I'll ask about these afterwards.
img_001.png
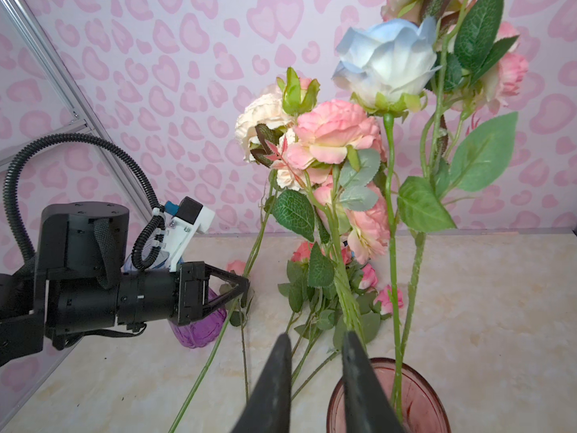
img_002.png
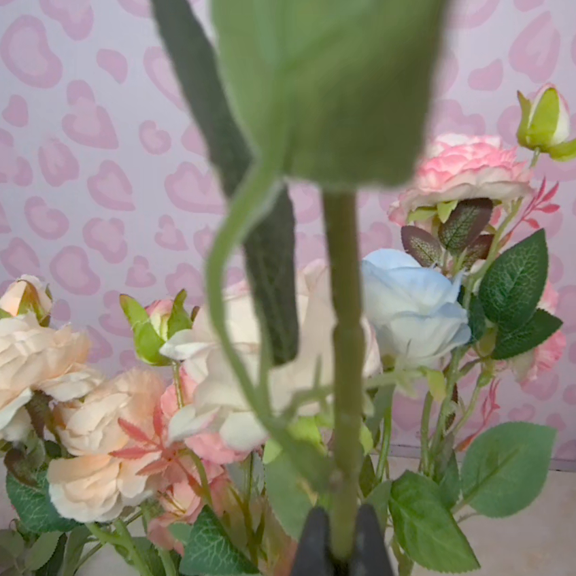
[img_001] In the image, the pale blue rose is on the right.
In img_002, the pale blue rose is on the right.
